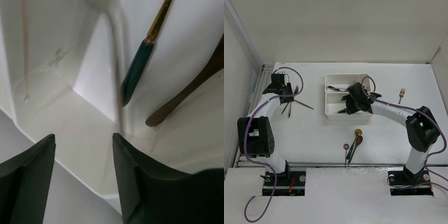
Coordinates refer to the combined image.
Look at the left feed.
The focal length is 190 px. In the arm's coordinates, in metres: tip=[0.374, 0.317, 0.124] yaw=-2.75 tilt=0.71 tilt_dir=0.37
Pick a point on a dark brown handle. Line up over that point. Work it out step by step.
Dark brown handle: at (192, 88)
Going straight down, the gripper lands at: (131, 91)
Gap right in the picture ≈ 0.048 m
Gap up in the picture ≈ 0.022 m
Picture right, in the arm's axes = (cos(yaw), sin(yaw)) = (cos(-2.75), sin(-2.75)) = (-0.924, -0.382)
Picture up, in the arm's axes = (-sin(yaw), cos(yaw)) = (0.382, -0.924)
Move = gap right × picture right + gap up × picture up = 0.048 × (-0.924, -0.382) + 0.022 × (0.382, -0.924) = (-0.036, -0.039) m
Target = tip + move = (0.374, 0.317) + (-0.036, -0.039) = (0.338, 0.278) m
Length of the move = √((-0.036)² + (-0.039)²) = 0.053 m
Lined up already (within 0.02 m)? 0.053 ≥ 0.02, so no
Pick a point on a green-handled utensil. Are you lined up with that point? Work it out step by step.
Green-handled utensil: at (136, 70)
Going straight down, the gripper lands at: (131, 91)
Gap right in the picture ≈ 0.002 m
Gap up in the picture ≈ 0.026 m
Picture right, in the arm's axes = (cos(yaw), sin(yaw)) = (cos(-2.75), sin(-2.75)) = (-0.924, -0.382)
Picture up, in the arm's axes = (-sin(yaw), cos(yaw)) = (0.382, -0.924)
Move = gap right × picture right + gap up × picture up = 0.002 × (-0.924, -0.382) + 0.026 × (0.382, -0.924) = (0.008, -0.025) m
Target = tip + move = (0.374, 0.317) + (0.008, -0.025) = (0.382, 0.292) m
Length of the move = √(0.008² + (-0.025)²) = 0.026 m
Lined up (within 0.02 m)? 0.026 ≥ 0.02, so no
